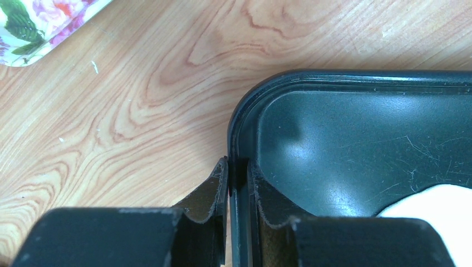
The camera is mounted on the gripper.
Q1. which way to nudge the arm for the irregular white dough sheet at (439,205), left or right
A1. right

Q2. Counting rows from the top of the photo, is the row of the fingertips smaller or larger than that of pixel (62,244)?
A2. smaller

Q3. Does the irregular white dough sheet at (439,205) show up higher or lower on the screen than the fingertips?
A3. lower

